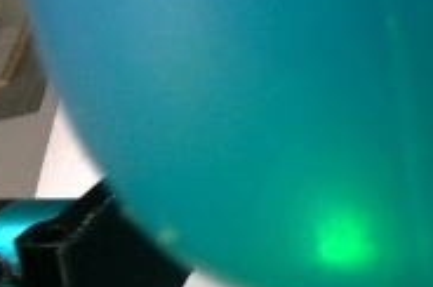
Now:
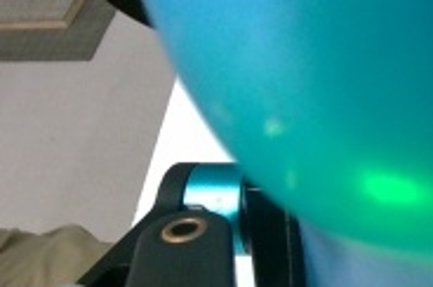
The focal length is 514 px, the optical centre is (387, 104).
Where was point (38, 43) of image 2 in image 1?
out of view
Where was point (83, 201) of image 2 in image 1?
hidden
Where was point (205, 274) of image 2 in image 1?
on the gripper
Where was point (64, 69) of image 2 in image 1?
[11, 126]
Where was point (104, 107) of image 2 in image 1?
hidden
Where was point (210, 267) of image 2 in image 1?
on the gripper
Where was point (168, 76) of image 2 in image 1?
hidden
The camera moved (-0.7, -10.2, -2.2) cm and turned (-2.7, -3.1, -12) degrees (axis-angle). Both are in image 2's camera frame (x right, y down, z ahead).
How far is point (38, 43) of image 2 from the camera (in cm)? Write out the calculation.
In image 1: out of view, so can't triangulate
Depth by eye ≈ 138.5 cm
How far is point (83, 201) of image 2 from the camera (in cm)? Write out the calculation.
In image 1: hidden, so can't triangulate
Depth by eye ≈ 108.0 cm
